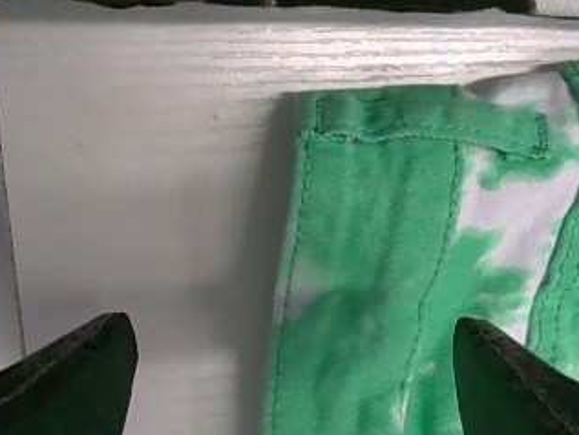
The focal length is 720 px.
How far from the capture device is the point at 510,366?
0.359 ft

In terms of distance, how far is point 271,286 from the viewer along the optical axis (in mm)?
181

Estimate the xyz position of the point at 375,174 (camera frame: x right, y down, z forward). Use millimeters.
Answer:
(20, -10, 163)

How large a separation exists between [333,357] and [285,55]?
0.073 m

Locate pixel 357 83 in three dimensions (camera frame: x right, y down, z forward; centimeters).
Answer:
(1.7, -3.3, 17.7)

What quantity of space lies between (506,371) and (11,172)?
0.378ft

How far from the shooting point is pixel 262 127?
17.3 centimetres

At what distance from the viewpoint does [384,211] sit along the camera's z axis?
6.51 inches

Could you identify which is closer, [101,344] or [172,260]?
[101,344]

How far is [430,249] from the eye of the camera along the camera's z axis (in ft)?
0.557

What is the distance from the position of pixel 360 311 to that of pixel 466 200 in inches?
1.44

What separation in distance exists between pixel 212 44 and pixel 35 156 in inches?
1.86

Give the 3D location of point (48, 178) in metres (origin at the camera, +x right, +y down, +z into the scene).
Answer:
(-0.054, -0.009, 0.165)

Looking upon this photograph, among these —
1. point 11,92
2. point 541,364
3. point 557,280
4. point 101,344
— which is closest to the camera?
point 541,364

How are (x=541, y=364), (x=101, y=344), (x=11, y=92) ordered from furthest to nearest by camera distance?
(x=11, y=92) > (x=101, y=344) > (x=541, y=364)

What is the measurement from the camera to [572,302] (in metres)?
0.197

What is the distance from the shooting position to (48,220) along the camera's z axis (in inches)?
6.56

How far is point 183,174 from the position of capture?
0.171 metres

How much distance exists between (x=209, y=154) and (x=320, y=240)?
0.034 metres

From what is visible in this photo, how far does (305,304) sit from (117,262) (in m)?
0.046

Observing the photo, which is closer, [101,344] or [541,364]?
[541,364]

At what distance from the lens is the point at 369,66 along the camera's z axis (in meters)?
0.176
